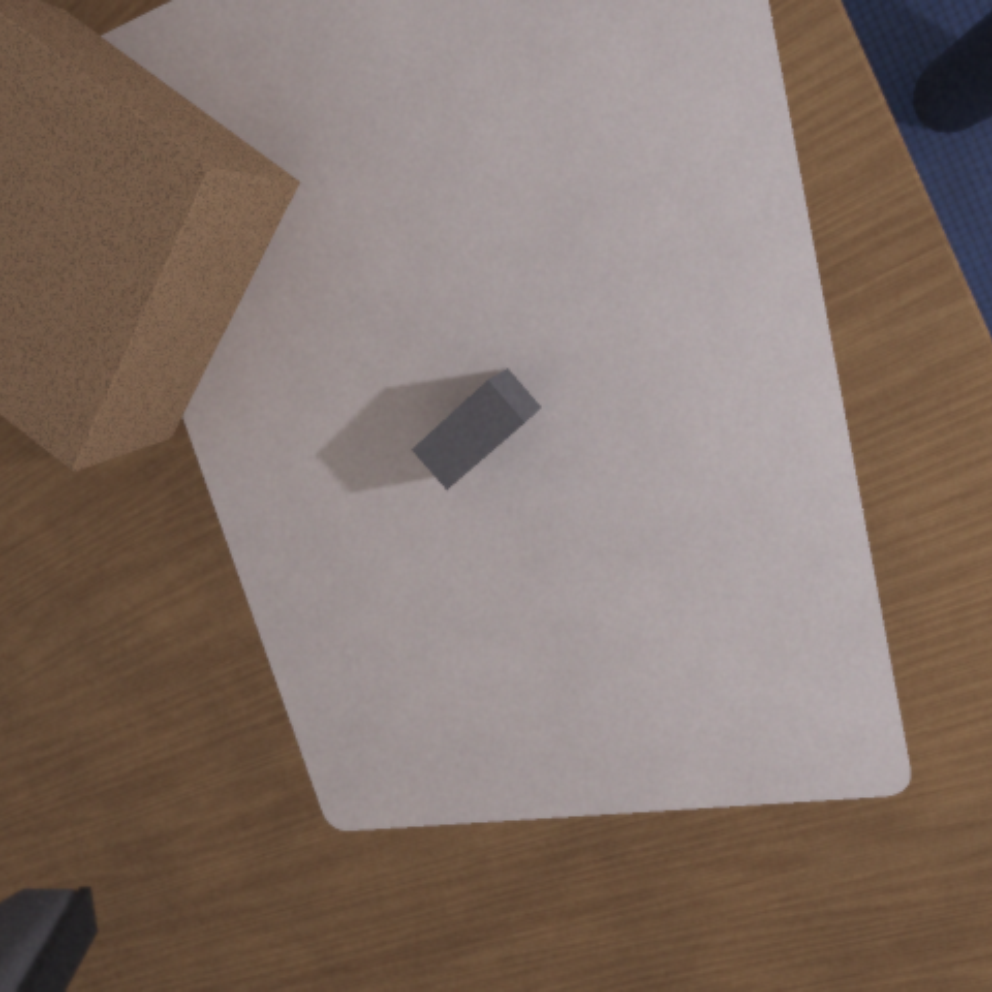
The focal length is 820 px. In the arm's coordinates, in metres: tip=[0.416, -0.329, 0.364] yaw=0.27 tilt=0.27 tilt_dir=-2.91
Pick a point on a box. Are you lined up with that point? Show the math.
Box: pixel (56, 226)
Spot straight below the gripper: (674, 423)
Gap right in the image ~ -0.248 m
Gap up in the image ~ 0.077 m
Image right, in the arm's axes = (cos(yaw), sin(yaw)) = (cos(0.27), sin(0.27)) = (0.964, 0.267)
Image up, in the arm's axes = (-sin(yaw), cos(yaw)) = (-0.267, 0.964)
Move = gap right * image right + gap up * image up = -0.248 * (0.964, 0.267) + 0.077 * (-0.267, 0.964) = (-0.260, 0.008) m
New position = tip + move = (0.416, -0.329) + (-0.260, 0.008) = (0.156, -0.321) m
Length of the move = sqrt((-0.260)**2 + 0.008**2) = 0.260 m
Lined up (within 0.02 m)? 0.260 >= 0.02, so no
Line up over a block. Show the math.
Block: pixel (476, 428)
Spot straight below the gripper: (674, 423)
Gap right in the image ~ -0.080 m
Gap up in the image ~ -0.002 m
Image right, in the arm's axes = (cos(yaw), sin(yaw)) = (cos(0.27), sin(0.27)) = (0.964, 0.267)
Image up, in the arm's axes = (-sin(yaw), cos(yaw)) = (-0.267, 0.964)
Move = gap right * image right + gap up * image up = -0.080 * (0.964, 0.267) + (-0.002) * (-0.267, 0.964) = (-0.077, -0.023) m
New position = tip + move = (0.416, -0.329) + (-0.077, -0.023) = (0.339, -0.352) m
Length of the move = sqrt((-0.077)**2 + (-0.023)**2) = 0.080 m
Lined up before the move (within 0.02 m)? 0.080 >= 0.02, so no
